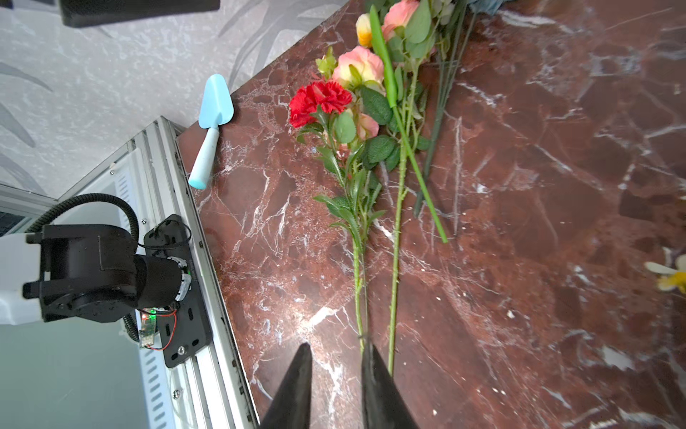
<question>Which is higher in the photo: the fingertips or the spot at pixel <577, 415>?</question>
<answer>In the photo, the fingertips appear higher than the spot at pixel <577, 415>.</answer>
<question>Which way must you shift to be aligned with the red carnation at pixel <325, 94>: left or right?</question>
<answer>Left, I think.</answer>
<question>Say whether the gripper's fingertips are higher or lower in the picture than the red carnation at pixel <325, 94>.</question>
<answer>In the picture, the gripper's fingertips appear lower than the red carnation at pixel <325, 94>.</answer>
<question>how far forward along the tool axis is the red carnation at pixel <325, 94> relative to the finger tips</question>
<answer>8.7 inches more.</answer>
